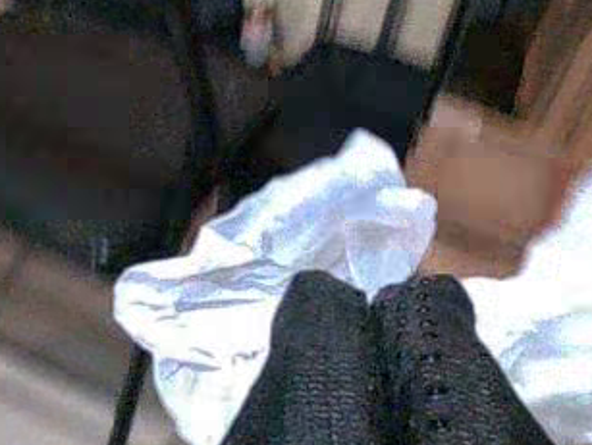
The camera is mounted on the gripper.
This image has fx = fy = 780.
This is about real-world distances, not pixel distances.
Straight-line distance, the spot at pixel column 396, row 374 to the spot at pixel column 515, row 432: 13 millimetres.
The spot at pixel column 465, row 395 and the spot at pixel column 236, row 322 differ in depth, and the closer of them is the spot at pixel column 465, row 395.
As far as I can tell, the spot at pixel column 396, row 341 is 78 millimetres from the camera.
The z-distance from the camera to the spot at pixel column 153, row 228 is 693 millimetres.
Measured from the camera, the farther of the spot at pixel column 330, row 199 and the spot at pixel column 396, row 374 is the spot at pixel column 330, row 199.
